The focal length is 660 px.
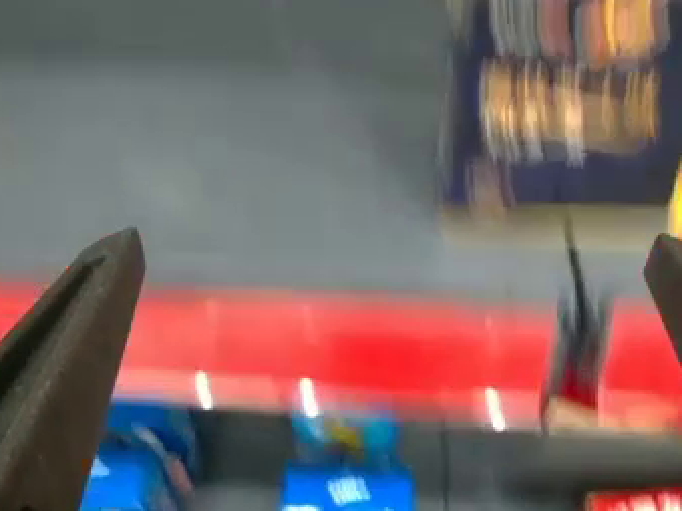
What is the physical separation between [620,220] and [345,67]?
6.17 inches

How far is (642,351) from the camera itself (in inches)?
9.37

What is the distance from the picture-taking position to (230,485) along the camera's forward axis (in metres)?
0.592

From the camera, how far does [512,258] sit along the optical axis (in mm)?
252

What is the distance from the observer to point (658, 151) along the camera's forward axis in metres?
0.233

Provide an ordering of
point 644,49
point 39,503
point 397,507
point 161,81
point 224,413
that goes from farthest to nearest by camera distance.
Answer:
point 224,413
point 397,507
point 161,81
point 644,49
point 39,503

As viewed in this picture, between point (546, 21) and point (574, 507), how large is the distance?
19.63 inches

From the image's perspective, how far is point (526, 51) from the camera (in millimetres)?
212

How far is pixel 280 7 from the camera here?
38.0 cm

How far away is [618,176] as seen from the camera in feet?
0.794

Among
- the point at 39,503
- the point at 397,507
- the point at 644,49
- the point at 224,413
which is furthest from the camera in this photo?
the point at 224,413

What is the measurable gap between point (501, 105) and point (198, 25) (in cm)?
21.4

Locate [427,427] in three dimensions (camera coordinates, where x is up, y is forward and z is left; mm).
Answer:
(-165, 632, -82)

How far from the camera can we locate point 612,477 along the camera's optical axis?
59.7 cm

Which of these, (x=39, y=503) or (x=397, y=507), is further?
(x=397, y=507)

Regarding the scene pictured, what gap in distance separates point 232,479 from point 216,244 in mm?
398

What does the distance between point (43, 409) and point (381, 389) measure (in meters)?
0.182

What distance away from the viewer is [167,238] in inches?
10.23

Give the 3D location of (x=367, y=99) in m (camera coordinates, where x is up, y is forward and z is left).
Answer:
(0.074, 0.321, -0.012)

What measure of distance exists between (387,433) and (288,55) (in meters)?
0.340

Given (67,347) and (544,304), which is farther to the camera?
(544,304)

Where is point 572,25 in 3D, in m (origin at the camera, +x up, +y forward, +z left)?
(0.071, 0.205, -0.071)
